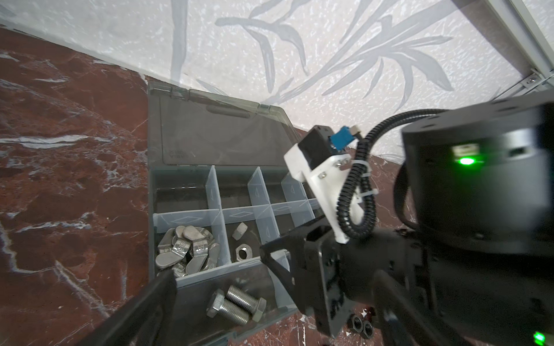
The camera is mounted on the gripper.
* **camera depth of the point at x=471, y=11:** 38.6 centimeters.
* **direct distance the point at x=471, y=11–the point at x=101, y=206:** 70.7 centimeters.
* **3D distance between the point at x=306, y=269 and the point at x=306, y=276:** 0.6 centimeters.
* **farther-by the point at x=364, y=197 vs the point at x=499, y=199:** 7.3 centimeters.
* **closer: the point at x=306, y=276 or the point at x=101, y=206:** The point at x=306, y=276.
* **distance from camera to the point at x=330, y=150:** 16.2 centimeters.
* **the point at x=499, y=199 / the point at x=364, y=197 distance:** 7.8 centimeters.
